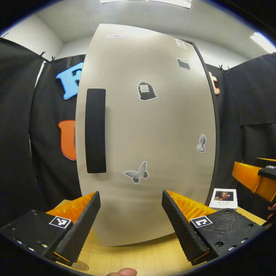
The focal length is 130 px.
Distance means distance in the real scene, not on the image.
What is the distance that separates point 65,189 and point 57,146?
339 millimetres

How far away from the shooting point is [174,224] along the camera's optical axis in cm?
8.7

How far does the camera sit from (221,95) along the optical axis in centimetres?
84.8

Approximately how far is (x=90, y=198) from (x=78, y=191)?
0.701 m

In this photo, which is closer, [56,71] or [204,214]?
[204,214]

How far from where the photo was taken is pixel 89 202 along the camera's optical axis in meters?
0.109

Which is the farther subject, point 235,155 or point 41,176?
point 235,155

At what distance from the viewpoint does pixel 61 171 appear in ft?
2.121

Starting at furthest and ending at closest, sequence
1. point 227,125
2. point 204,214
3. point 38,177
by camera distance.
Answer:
point 227,125
point 38,177
point 204,214

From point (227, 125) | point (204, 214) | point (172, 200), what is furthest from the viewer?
point (227, 125)

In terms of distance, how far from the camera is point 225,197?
1.493 feet

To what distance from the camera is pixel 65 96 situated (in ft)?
2.247

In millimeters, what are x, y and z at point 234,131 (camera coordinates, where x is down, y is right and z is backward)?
(-68, 892, -852)

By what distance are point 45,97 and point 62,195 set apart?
2.644 feet

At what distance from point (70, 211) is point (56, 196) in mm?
856

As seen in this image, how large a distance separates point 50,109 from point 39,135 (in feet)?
0.709

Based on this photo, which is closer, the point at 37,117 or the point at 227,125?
the point at 37,117

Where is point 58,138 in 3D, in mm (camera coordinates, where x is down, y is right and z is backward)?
(-3, -507, -656)

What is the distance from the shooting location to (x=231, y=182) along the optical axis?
0.847 meters

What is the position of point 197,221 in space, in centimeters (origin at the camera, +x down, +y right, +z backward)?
(7.2, 4.7, -6.4)

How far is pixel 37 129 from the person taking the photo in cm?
61.2

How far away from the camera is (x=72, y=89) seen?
2.275 ft

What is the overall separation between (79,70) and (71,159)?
0.719m
